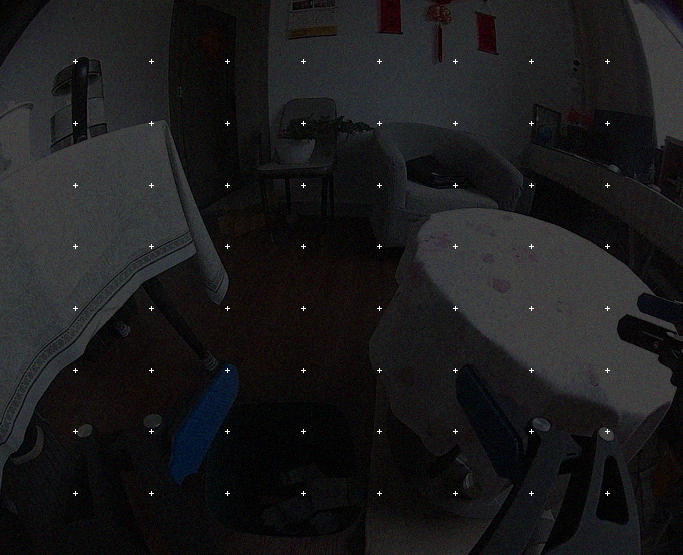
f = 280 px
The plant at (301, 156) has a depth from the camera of 55.0 inches.
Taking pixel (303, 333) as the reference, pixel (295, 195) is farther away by 35.9 inches.
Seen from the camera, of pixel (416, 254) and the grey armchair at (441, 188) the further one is the grey armchair at (441, 188).
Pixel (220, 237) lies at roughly 64.8 inches from the camera.
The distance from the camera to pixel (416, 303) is 11.1 inches.
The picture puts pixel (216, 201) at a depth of 93.4 inches.
